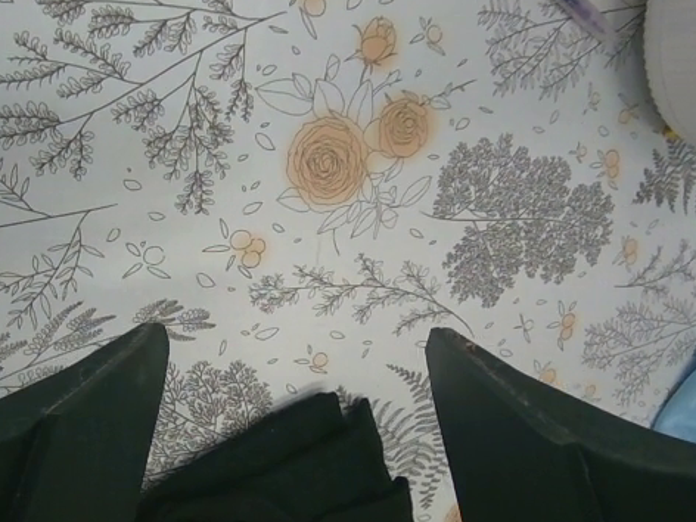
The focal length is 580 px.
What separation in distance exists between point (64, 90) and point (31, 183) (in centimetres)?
3.5

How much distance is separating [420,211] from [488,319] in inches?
3.09

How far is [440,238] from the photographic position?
0.962 feet

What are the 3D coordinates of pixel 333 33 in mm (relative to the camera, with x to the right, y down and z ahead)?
(-6, -95, 243)

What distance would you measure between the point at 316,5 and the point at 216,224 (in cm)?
9.9

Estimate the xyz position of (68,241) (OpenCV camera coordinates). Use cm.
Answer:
(-10.5, -0.7, 21.0)

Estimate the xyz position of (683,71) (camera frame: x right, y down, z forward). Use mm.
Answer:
(162, -91, 292)

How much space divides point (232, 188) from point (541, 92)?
17.0 cm

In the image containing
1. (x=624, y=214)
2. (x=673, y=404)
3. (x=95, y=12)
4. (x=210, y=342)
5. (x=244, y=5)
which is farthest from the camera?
(x=673, y=404)

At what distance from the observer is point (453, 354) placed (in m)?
0.129

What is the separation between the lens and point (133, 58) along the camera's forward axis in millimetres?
207

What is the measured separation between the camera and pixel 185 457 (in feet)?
0.830

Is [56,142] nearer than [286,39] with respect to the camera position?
Yes

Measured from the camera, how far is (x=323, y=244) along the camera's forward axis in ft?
0.860

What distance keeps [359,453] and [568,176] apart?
0.186 meters

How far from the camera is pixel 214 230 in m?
0.237

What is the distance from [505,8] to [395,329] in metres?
0.163

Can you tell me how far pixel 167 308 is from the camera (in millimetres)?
234

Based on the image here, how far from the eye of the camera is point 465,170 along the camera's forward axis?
29.1 cm

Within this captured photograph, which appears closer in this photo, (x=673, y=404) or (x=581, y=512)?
(x=581, y=512)

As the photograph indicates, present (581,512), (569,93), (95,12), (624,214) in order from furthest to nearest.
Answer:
(624,214) → (569,93) → (95,12) → (581,512)

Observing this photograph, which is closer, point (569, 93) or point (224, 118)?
point (224, 118)

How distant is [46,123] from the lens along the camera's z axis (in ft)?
0.650
